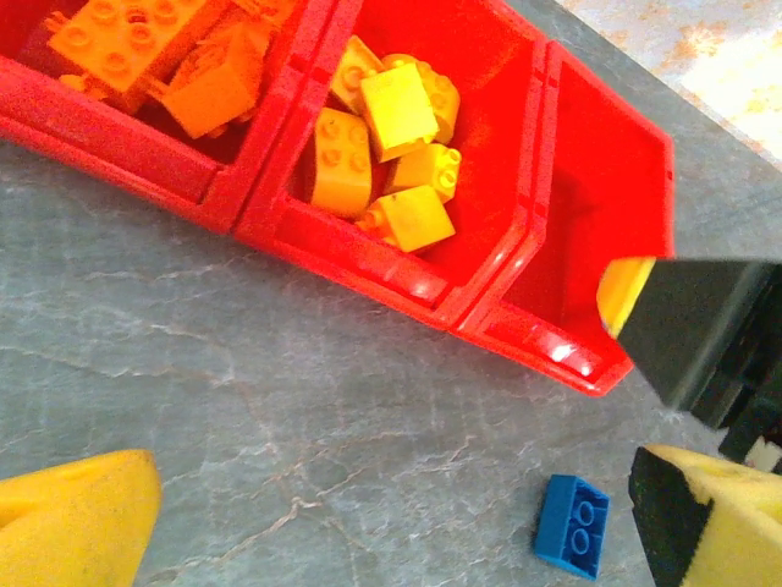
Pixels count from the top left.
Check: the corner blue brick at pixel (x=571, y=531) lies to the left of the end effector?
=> no
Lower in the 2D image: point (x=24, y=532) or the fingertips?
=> point (x=24, y=532)
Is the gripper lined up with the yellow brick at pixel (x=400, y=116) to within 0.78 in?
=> no
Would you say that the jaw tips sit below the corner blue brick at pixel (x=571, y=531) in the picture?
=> no
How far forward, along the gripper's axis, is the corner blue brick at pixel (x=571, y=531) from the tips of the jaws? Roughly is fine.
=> 12 cm
